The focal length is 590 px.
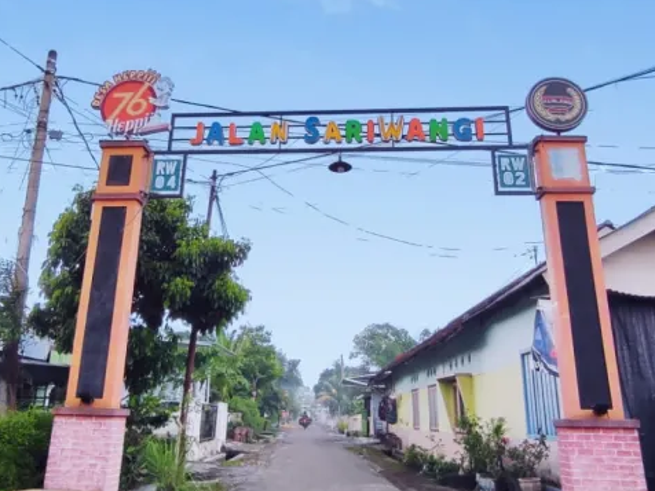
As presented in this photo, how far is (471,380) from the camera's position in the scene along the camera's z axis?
14.0 metres

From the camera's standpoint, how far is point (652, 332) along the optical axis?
871 centimetres

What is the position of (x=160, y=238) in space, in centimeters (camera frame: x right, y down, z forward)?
(-311, -17, 1089)

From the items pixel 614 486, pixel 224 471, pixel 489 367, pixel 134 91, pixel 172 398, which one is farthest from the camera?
pixel 172 398

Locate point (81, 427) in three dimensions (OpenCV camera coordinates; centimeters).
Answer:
(-326, 236, 797)

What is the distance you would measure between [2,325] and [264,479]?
24.2 feet

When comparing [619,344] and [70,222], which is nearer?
[619,344]

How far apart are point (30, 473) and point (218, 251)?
15.0 feet

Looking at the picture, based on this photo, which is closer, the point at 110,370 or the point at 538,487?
the point at 110,370

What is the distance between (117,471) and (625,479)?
6316 mm

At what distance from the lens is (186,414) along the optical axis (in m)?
11.9

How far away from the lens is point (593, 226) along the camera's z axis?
8.48m

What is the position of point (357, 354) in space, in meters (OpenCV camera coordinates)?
(3.56, 13.40, 77.49)

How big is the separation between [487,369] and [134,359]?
286 inches

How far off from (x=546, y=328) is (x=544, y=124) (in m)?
3.05

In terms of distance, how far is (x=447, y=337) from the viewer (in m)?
15.0

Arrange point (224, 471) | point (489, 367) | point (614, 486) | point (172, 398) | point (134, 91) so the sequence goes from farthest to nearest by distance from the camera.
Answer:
point (172, 398)
point (224, 471)
point (489, 367)
point (134, 91)
point (614, 486)

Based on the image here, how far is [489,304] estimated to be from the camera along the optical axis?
446 inches

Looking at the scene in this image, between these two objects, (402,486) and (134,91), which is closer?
(134,91)

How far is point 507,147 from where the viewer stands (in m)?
9.22

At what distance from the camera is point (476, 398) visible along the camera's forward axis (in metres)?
13.7

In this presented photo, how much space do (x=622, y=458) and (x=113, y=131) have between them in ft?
28.0

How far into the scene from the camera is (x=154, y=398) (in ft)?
36.1
